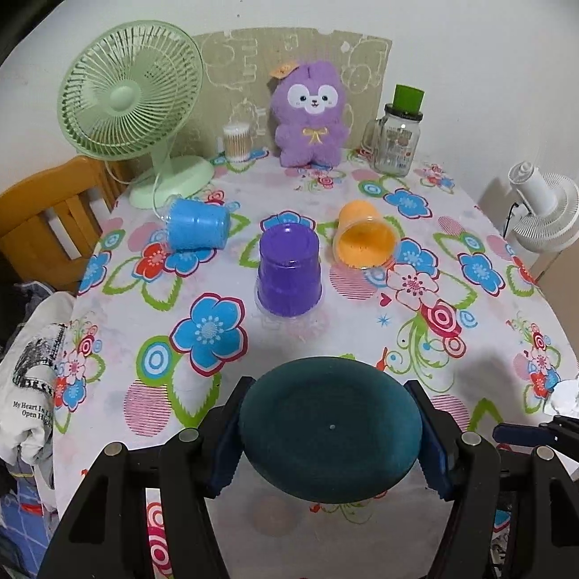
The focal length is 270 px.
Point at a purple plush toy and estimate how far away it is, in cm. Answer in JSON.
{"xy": [308, 99], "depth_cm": 37.9}
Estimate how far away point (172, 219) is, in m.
0.274
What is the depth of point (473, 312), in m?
0.315
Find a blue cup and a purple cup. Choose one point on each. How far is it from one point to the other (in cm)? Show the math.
Blue cup: at (194, 224), depth: about 28.8 cm
Purple cup: at (288, 282), depth: about 24.2 cm
Gap across the image: about 14.6 cm
Depth gap = 28.8 - 24.2 = 4.6 cm
Distance = sqrt(gap across the image^2 + depth gap^2) = sqrt(14.6^2 + 4.6^2) = 15.3 cm
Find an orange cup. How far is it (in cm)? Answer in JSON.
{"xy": [365, 240], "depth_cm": 34.9}
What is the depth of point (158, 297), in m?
0.283
